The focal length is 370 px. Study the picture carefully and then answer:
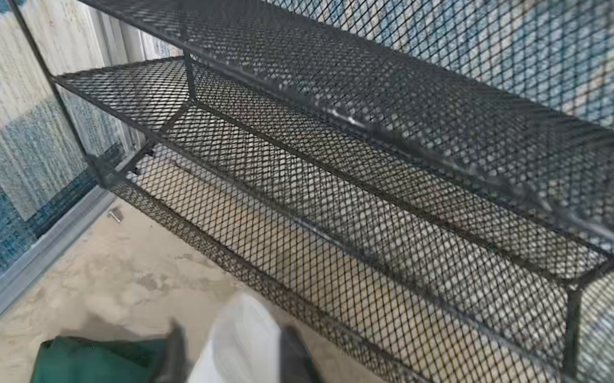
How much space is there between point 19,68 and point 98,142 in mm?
125

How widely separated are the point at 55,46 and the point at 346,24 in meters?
0.261

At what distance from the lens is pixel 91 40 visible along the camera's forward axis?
0.319 meters

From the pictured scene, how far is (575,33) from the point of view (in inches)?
8.05

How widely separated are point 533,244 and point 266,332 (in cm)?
22.7

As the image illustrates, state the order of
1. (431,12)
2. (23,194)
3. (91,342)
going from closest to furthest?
(431,12)
(91,342)
(23,194)

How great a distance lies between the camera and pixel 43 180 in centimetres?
34.1

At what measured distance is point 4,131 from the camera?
27.7 cm

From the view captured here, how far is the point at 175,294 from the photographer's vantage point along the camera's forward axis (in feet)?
1.062

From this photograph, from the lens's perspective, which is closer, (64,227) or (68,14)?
(68,14)

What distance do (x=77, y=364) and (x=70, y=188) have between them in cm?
20.5

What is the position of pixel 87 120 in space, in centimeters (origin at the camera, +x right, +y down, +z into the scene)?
(-24.0, -7.2, 35.7)

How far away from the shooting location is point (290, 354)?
8.7 cm

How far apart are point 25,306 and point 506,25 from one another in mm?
401

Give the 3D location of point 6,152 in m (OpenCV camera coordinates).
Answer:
(-0.275, -0.031, 0.288)

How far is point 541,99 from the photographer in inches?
9.19

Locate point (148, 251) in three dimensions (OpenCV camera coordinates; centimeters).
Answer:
(-15.4, 5.4, 34.0)

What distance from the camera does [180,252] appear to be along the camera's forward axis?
1.133ft

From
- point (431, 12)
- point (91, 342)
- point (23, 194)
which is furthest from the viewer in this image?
point (23, 194)

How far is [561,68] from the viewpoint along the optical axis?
21.8 centimetres

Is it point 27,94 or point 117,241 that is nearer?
point 27,94
